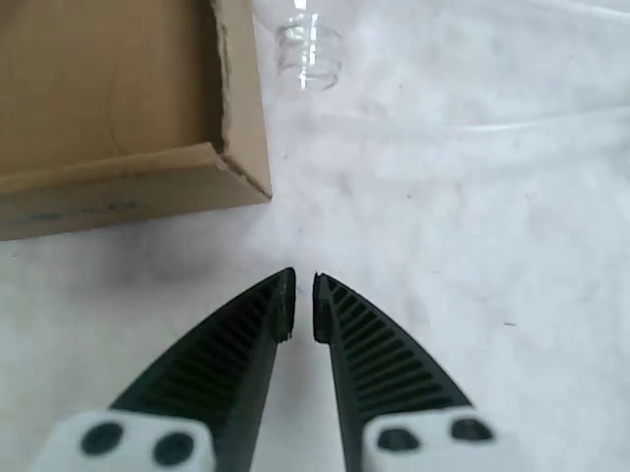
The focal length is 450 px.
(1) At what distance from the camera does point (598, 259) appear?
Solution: 0.155 metres
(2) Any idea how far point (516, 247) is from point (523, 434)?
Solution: 0.064 metres
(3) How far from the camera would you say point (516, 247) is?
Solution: 0.159 metres
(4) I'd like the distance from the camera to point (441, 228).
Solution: 0.163 metres
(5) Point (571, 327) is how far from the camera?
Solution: 0.153 metres
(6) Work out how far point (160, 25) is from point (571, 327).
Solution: 0.183 metres
